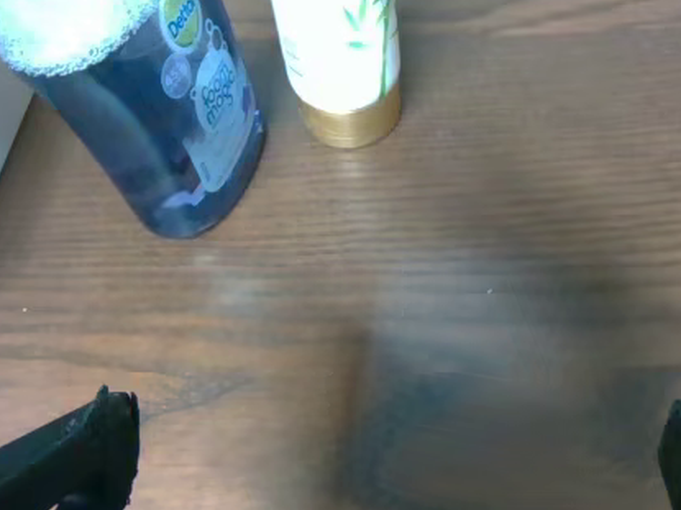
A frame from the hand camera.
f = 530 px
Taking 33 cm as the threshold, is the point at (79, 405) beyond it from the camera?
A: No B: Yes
A
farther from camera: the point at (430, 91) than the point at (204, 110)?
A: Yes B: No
A
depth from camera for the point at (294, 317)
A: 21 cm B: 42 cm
A
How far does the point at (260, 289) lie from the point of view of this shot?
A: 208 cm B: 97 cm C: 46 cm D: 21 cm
D
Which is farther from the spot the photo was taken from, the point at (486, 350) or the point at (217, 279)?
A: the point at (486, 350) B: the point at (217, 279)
B
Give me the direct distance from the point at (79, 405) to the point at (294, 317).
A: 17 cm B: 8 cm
B
